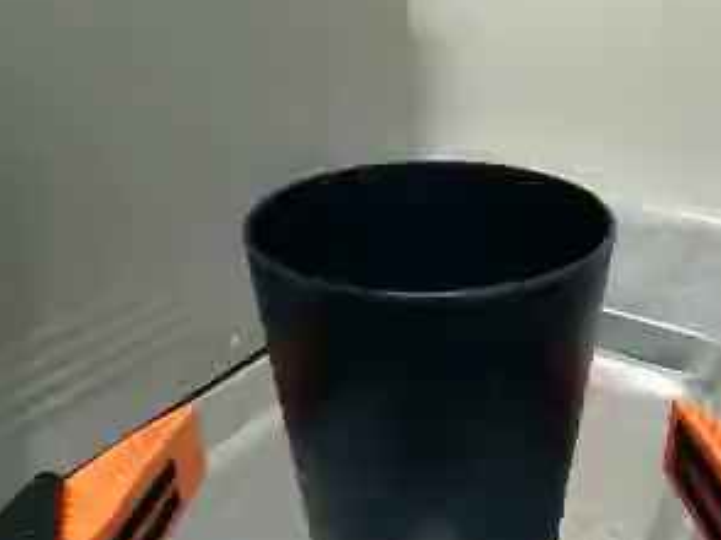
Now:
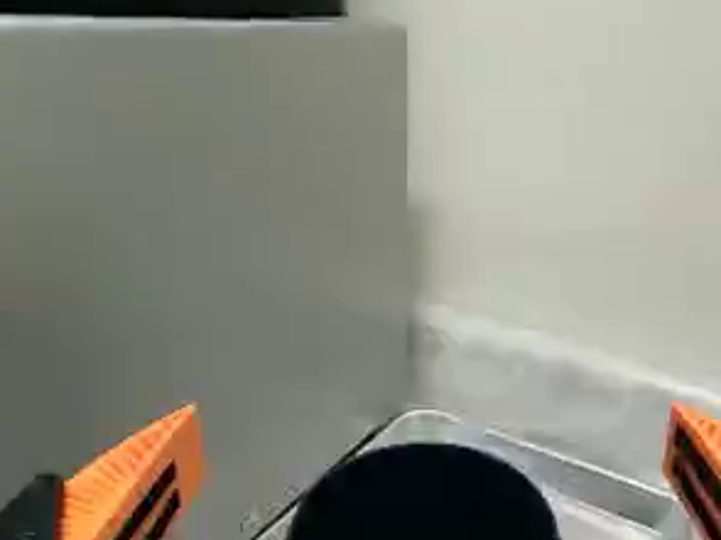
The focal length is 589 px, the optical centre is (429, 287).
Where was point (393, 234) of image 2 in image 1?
[394, 39]
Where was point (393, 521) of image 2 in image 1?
[396, 264]
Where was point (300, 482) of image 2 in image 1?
hidden
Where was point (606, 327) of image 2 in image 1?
[634, 160]
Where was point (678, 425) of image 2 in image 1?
on the gripper
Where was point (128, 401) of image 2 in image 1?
[73, 150]
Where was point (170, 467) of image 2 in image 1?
on the gripper
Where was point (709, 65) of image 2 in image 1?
out of view
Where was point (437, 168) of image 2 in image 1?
out of view
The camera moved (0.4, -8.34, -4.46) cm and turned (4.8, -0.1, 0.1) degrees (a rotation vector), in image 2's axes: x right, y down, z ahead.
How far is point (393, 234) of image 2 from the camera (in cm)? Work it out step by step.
Match in image 1: (394, 39)
Lens distortion: small
With the camera's turn undone = (394, 39) rotated by (-4.8, 0.1, -0.1) degrees = (396, 95)
Shift in y = 95 - 234 = -139 px
Pixels from centre = 95 - 287 = -192 px
Depth = (focal length · move down - pixels from centre · move ahead) / shift = (589 · (-8.34) - (-192) · (-4.46)) / (-139) = (-4912.26 - 856.32) / (-139) = -5768.58 / (-139) = 41.5 cm
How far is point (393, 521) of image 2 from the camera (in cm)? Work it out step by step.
Match in image 1: (396, 264)
Lens distortion: small
With the camera's turn undone = (396, 264) rotated by (-4.8, 0.1, -0.1) degrees = (397, 313)
Shift in y = 313 - 521 = -208 px
Pixels from centre = 313 - 287 = 26 px
Depth = (focal length · move down - pixels from centre · move ahead) / shift = (589 · (-8.34) - 26 · (-4.46)) / (-208) = (-4912.26 - (-115.96)) / (-208) = -4796.3 / (-208) = 23.1 cm
